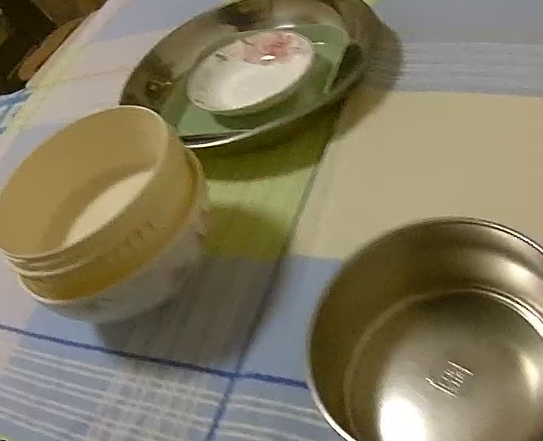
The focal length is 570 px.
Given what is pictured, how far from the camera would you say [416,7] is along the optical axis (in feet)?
1.534

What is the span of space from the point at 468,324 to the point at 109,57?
50.1cm

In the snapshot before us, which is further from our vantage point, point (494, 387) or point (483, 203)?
point (483, 203)

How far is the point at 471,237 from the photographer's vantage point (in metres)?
0.250

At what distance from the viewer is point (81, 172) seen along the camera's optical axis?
14.22 inches

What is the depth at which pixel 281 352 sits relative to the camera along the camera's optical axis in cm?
29.7

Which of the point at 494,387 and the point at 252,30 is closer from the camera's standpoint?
the point at 494,387

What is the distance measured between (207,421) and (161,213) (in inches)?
4.32

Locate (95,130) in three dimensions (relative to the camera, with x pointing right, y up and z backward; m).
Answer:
(-0.108, 0.059, -0.348)

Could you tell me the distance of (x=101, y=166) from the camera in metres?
0.364

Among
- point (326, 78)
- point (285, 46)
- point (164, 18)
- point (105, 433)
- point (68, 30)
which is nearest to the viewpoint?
point (105, 433)

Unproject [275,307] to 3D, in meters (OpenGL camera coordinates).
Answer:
(0.002, -0.048, -0.318)

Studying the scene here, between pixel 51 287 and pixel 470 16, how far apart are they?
14.60 inches

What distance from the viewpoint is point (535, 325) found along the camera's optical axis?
0.799 feet

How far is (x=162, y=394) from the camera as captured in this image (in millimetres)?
307

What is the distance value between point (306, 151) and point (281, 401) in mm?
179

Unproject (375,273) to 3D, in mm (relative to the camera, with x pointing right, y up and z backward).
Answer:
(48, -24, -262)

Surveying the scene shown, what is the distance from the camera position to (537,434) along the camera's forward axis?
0.191 metres

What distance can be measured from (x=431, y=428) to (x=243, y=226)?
0.180 m

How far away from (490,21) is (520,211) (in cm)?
20.1

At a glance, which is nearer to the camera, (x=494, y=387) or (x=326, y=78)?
(x=494, y=387)

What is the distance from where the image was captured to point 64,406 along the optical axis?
324 mm

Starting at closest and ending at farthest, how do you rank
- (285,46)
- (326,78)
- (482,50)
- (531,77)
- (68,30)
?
1. (531,77)
2. (482,50)
3. (326,78)
4. (285,46)
5. (68,30)
